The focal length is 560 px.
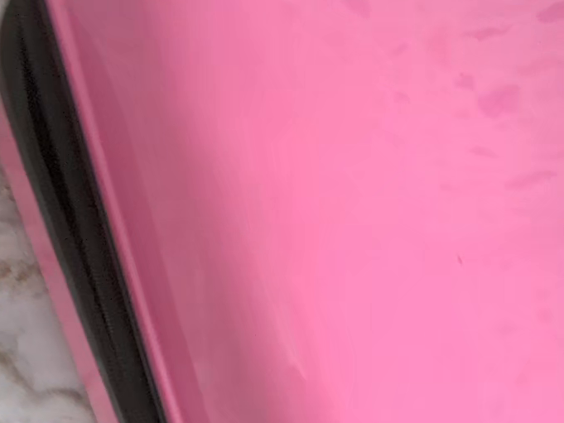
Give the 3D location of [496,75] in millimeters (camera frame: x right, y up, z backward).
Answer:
(71, 41, -221)

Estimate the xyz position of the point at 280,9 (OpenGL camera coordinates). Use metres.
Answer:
(-0.003, 0.052, -0.173)

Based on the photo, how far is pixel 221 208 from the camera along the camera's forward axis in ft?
0.51

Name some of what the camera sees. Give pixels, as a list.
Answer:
- zippers (80, 213)

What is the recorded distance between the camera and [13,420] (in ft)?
0.95

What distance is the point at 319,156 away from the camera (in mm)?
167

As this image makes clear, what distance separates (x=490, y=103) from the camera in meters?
0.21

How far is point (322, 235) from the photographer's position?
16.0cm

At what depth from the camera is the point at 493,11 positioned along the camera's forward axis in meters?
0.23

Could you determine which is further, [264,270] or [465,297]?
[465,297]

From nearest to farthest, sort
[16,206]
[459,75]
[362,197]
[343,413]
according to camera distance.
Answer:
[343,413]
[362,197]
[459,75]
[16,206]

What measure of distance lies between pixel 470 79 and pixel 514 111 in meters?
0.02

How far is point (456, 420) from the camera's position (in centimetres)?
17.1

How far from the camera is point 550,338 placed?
201 mm

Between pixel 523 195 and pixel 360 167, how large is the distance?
0.07m

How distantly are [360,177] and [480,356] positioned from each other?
2.54 inches

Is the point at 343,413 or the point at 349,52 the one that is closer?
the point at 343,413
